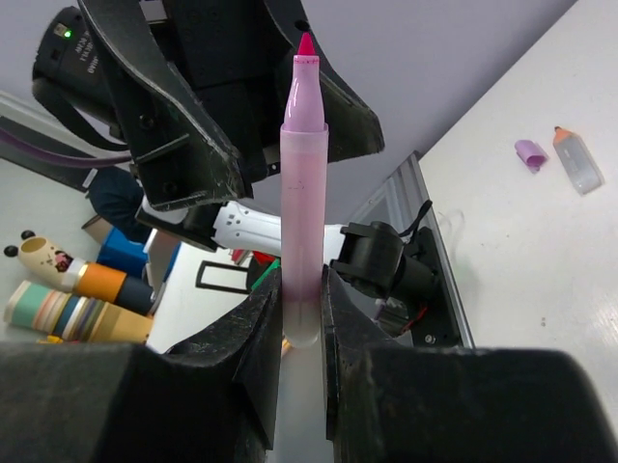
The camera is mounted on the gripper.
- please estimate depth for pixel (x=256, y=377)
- 75 millimetres
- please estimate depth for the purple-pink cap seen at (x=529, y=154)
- 455 millimetres
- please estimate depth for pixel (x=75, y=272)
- 2360 millimetres
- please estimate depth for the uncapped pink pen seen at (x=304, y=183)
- 112 millimetres
